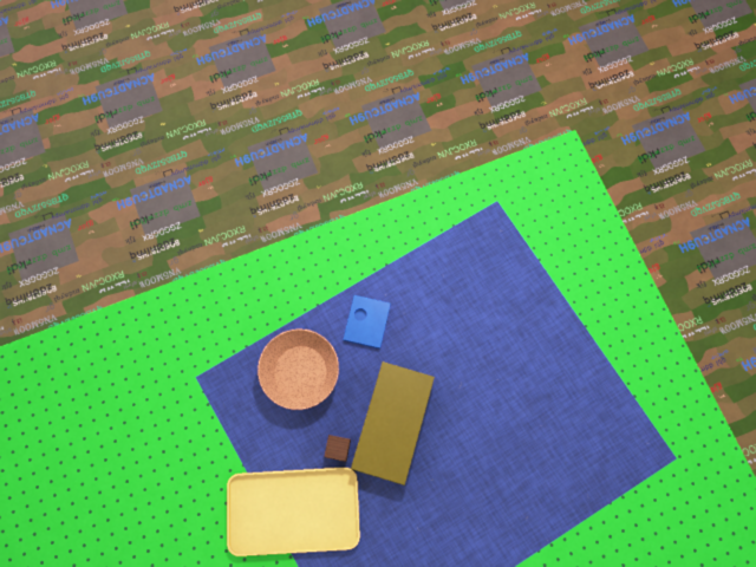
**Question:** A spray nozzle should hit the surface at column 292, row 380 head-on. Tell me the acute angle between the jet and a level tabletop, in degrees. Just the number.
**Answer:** 90

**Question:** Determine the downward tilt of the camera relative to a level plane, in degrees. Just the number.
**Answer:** 75

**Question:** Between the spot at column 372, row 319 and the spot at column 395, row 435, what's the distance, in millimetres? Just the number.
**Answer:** 166

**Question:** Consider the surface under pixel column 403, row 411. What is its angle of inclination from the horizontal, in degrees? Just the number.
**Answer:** 0

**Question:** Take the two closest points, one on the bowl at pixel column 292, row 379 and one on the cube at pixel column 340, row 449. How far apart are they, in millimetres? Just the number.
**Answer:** 43

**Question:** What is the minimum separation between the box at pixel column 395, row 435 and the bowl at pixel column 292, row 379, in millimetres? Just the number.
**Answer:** 52

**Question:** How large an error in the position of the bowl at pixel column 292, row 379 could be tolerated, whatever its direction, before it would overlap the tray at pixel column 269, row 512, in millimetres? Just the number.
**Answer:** 82

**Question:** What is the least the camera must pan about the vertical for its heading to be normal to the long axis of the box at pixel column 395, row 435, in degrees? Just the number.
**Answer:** 74

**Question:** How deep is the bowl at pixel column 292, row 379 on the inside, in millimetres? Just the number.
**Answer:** 29

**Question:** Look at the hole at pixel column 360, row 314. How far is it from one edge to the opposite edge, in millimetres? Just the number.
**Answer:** 18

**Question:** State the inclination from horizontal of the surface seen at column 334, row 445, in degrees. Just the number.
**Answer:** 0

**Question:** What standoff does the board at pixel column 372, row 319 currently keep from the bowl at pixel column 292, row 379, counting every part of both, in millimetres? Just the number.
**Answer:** 30

